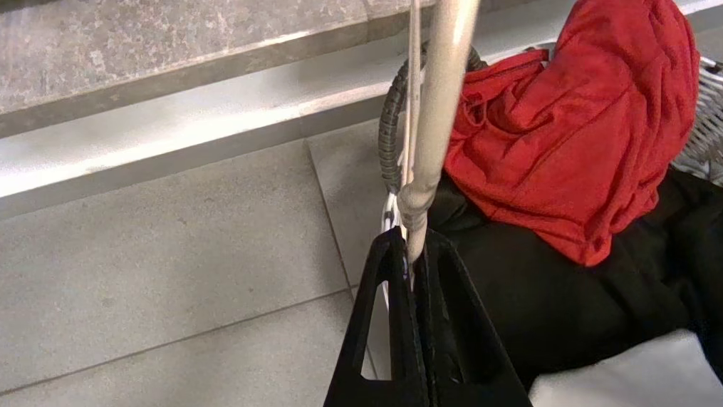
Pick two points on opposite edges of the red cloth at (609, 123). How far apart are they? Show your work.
Physical span ≈ 15.5 cm
Edges: (491, 66), (674, 155)
Apparent span = √((674 − 491)² + (155 − 66)²) = 203 px
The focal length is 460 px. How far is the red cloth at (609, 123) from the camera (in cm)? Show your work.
Distance from the camera = focal length × physical span ÷ apparent span = 460 × 15.5 ÷ 203 = 35.1 cm
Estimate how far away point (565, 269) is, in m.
0.370
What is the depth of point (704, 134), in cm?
43.5
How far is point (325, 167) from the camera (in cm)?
70.2
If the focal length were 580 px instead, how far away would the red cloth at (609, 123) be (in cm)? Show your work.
Distance from the camera = focal length × physical span ÷ apparent span = 580 × 15.5 ÷ 203 = 44.3 cm
